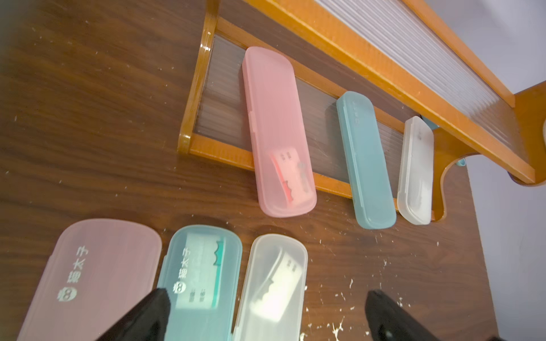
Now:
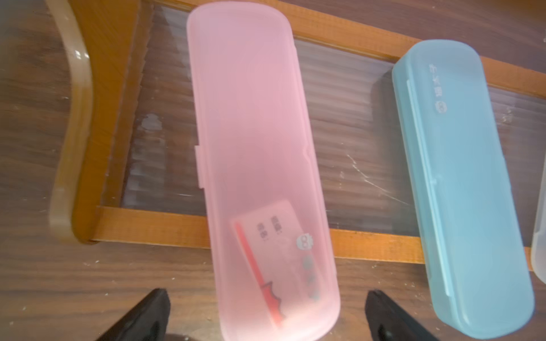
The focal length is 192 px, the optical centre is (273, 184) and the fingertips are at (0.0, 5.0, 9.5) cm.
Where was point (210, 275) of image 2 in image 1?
[242, 188]
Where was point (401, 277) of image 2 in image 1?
[340, 209]
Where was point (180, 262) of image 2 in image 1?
[224, 178]
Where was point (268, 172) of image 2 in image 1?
[285, 132]
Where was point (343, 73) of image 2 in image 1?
[313, 98]
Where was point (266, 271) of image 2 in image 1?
[285, 175]
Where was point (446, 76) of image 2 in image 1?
[359, 108]
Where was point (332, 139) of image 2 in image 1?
[308, 128]
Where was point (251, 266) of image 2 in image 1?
[277, 172]
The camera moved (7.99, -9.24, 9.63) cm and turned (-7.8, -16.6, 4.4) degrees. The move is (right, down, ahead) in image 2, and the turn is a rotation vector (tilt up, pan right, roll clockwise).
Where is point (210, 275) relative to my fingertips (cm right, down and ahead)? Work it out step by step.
In image 1: (242, 188)
Lens distortion: small
Without the rotation = (242, 188) rotated by (7.8, 16.6, -4.4) degrees = (297, 162)
Disparity in y = 162 - 275 = -113 px
Pixels from centre = 162 - 184 = -22 px
Depth = (focal length · move down - pixels from centre · move ahead) / disparity = (192 · (-9.24) - (-22) · 9.63) / (-113) = (-1774.08 - (-211.86)) / (-113) = -1562.22 / (-113) = 13.8 cm
Right of the camera ≈ -4.5 cm
Down from the camera ≈ 6.1 cm
From the fingertips = (right, down, depth) - fingertips = (-4.5, 6.1, 13.8) - (0.0, 5.0, 9.5) = (-4.5, 1.1, 4.3) cm
Between the fingers? no
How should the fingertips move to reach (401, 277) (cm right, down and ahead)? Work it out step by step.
In image 1: (340, 209)
Lens distortion: small
Without the rotation = (340, 209) rotated by (7.8, 16.6, -4.4) degrees = (412, 176)
Disparity in y = 176 - 277 = -101 px
Pixels from centre = 176 - 184 = -8 px
Depth = (focal length · move down - pixels from centre · move ahead) / disparity = (192 · (-9.24) - (-8) · 9.63) / (-101) = (-1774.08 - (-77.04)) / (-101) = -1697.04 / (-101) = 16.8 cm
Right of the camera ≈ 11.2 cm
Down from the camera ≈ 7.5 cm
From the fingertips = (right, down, depth) - fingertips = (11.2, 7.5, 16.8) - (0.0, 5.0, 9.5) = (11.2, 2.5, 7.3) cm
Between the fingers? no
